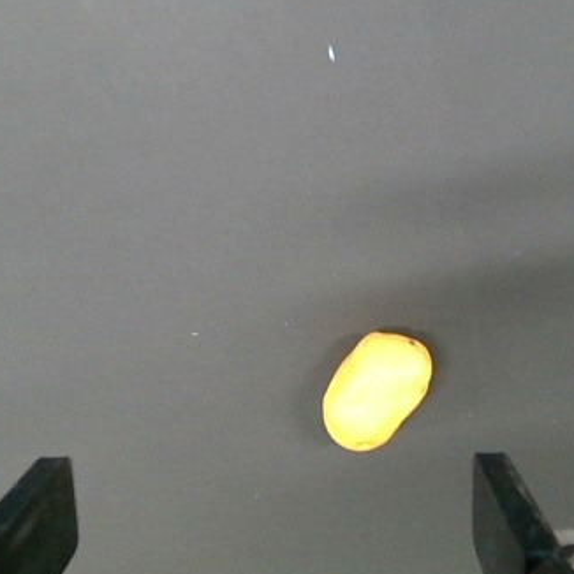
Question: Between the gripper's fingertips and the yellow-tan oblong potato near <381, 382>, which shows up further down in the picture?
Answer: The gripper's fingertips.

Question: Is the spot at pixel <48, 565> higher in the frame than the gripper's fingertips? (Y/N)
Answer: N.

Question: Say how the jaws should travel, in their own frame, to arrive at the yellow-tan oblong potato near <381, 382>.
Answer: Right by 2.1in, down by 2.4in and forward by 11.7in.

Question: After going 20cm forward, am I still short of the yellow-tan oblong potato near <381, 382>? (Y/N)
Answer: Y.

